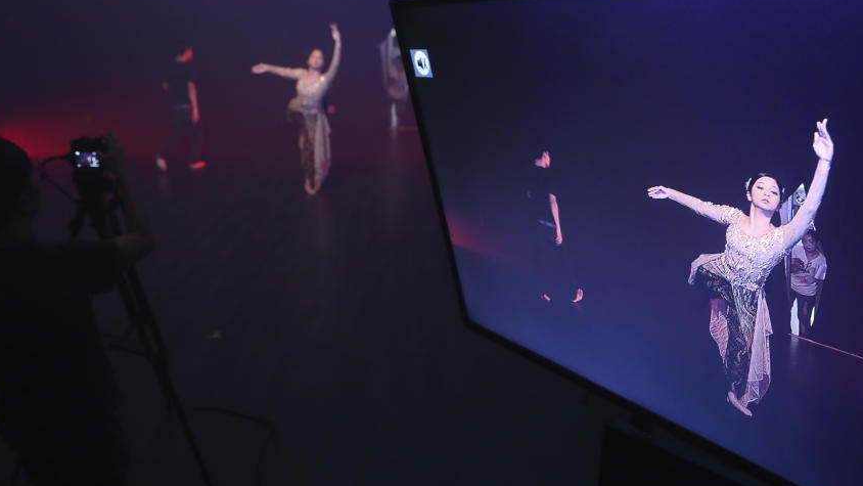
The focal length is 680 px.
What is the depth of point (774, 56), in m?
0.980
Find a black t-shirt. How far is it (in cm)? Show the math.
Position in the image: (38, 329)
Opposite edges: (11, 248), (69, 426)
Apparent size = √((69 − 11)² + (426 − 248)²) = 187 px
True size ≈ 58.0 cm
Depth = focal length × true size ÷ apparent size = 680 × 58.0 ÷ 187 = 210.9 cm
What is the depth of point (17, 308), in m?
2.012
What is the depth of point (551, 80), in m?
1.276
